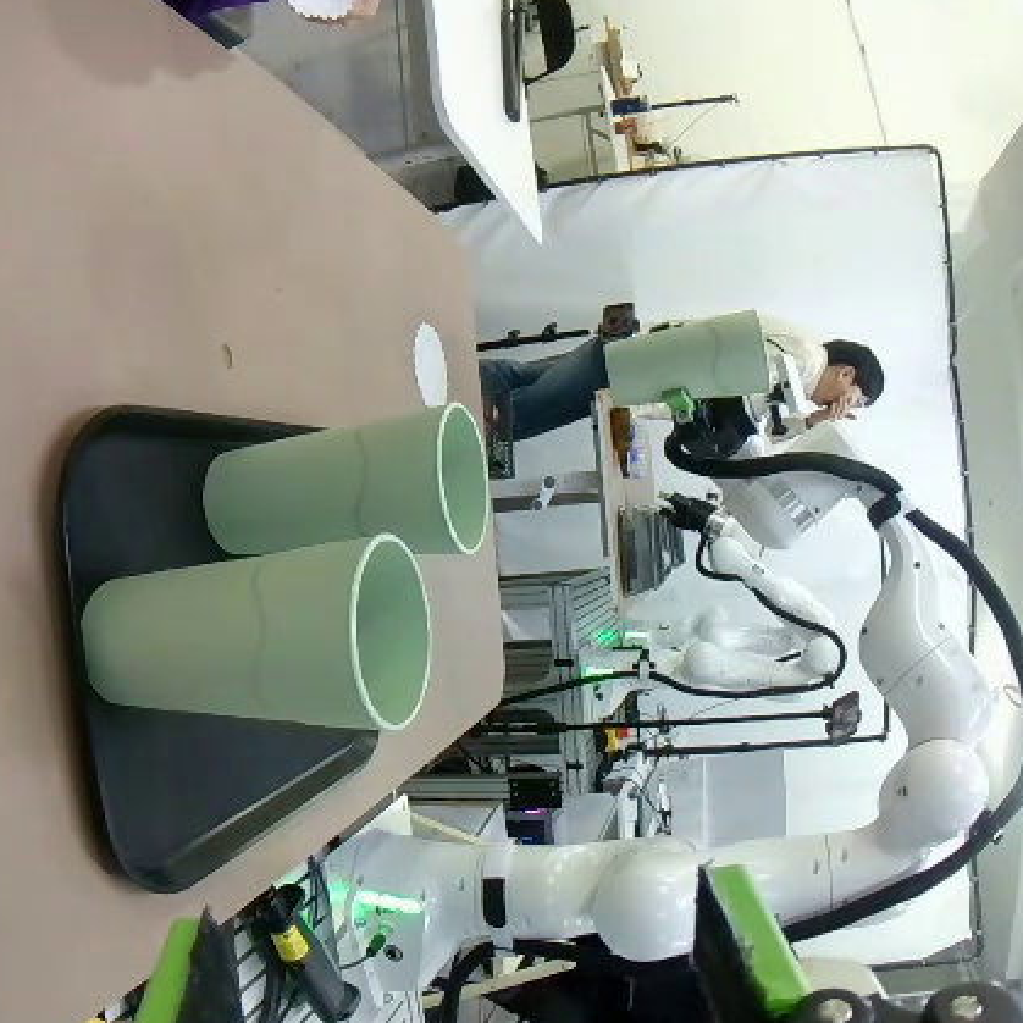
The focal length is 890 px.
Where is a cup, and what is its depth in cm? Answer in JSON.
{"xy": [316, 636], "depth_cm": 35.3}
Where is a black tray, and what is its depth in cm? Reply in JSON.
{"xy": [191, 787], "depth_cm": 50.7}
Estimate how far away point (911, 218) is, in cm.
292.7
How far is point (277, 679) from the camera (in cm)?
36.4
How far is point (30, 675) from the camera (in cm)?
38.0
